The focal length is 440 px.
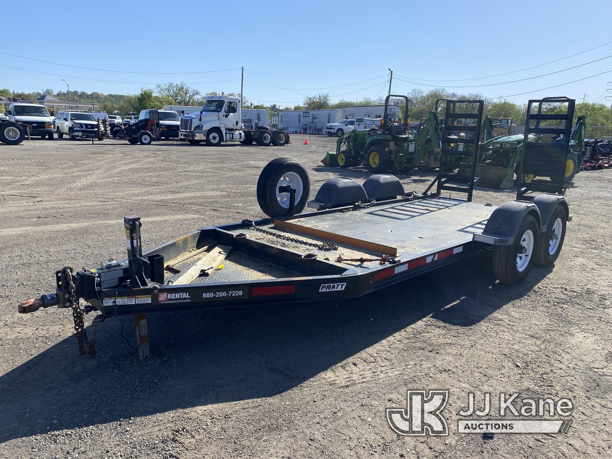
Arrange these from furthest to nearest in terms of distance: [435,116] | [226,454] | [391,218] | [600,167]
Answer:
[600,167] → [435,116] → [391,218] → [226,454]

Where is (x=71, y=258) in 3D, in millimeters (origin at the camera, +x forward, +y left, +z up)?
(5680, 3062, -377)

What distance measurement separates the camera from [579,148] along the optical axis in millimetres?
15312

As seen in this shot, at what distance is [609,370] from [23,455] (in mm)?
4203

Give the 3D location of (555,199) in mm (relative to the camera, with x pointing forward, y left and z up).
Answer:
(5793, -3318, 393)

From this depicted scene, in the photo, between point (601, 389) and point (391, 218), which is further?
point (391, 218)

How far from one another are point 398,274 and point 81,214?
22.2ft

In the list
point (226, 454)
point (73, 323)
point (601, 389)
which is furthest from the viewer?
point (73, 323)

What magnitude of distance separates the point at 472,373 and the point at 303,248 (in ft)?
6.50

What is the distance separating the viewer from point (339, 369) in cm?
344

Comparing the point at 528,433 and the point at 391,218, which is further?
the point at 391,218

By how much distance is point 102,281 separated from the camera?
3068 mm

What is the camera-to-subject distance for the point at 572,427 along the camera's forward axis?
9.37ft

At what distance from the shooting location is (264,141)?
2928 centimetres

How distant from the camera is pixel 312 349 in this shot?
12.2 ft

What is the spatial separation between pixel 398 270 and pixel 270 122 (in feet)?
203

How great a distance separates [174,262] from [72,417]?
5.53 feet

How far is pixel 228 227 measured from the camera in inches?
199

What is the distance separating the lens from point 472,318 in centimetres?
441

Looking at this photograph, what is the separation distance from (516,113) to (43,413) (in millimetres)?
71450

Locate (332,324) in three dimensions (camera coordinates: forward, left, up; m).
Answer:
(4.20, -0.26, -0.91)

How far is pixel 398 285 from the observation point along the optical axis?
5230mm

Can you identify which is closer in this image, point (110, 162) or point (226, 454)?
point (226, 454)
